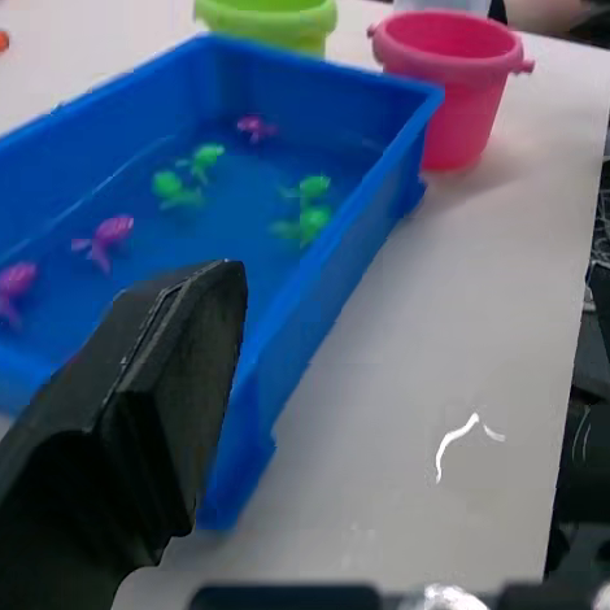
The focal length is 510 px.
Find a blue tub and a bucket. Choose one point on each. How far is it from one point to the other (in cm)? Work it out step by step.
Blue tub: pixel (199, 83), depth ≈ 36.1 cm
Bucket: pixel (286, 18), depth ≈ 37.5 cm
Gap in the image plane ≈ 8.1 cm
Depth gap = 37.5 − 36.1 = 1.4 cm
Straight-line distance = √(gap in the image plane² + depth gap²) = √(8.1² + 1.4²) = 8.2 cm
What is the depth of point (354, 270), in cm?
28.5
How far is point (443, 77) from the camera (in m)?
0.347
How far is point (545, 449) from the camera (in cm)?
24.2
